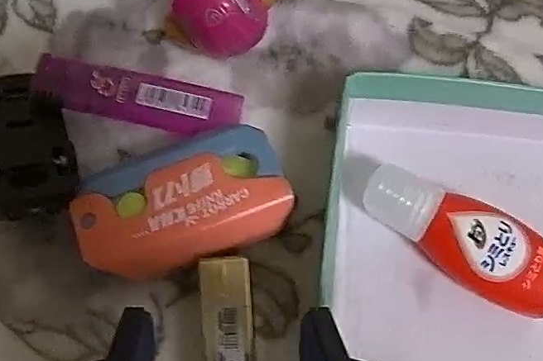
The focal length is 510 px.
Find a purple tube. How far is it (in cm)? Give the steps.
Pixel: (124, 96)
Edge pixels: (131, 122), (142, 73)
Size in pixels = √((142 - 131)² + (122 - 73)²) = 50 px
Actual size ≈ 1.9 cm
Distance = focal length · actual size / size in pixels = 510 · 1.9 / 50 = 19.4 cm
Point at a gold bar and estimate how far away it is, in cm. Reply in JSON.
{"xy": [225, 278], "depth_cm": 14.8}
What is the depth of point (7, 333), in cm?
16.7
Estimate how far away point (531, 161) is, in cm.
16.6
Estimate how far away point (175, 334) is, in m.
0.162
